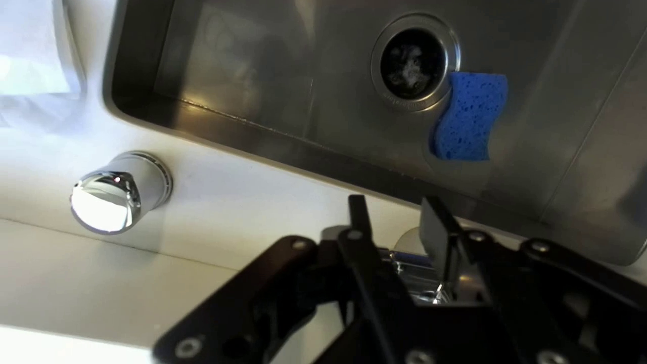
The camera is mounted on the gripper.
distance from point (57,28) to the blue sponge @ (470,116) is roughly 42.3 centimeters
Between the tap @ (424,279) and the blue sponge @ (470,116), the greater distance from the camera belongs to the blue sponge.
How much farther the drain @ (414,62) is than point (45,230) from the camera: 18.8 centimeters.
In camera coordinates, point (409,122) has a depth of 48.0 centimeters.
The distance between the lens and point (77,166) is 26.7 centimeters.
